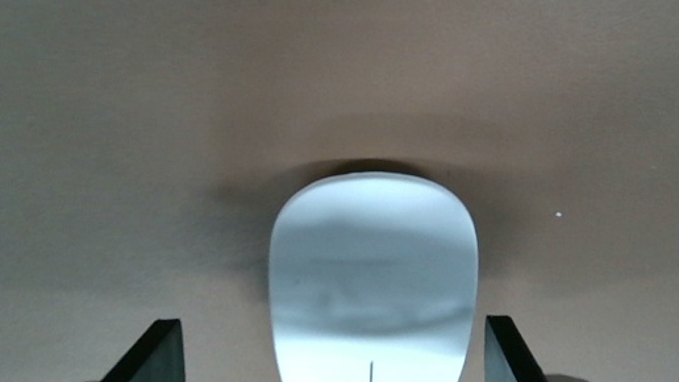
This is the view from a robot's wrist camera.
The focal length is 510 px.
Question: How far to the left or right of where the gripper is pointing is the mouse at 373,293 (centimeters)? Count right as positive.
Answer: 1.2

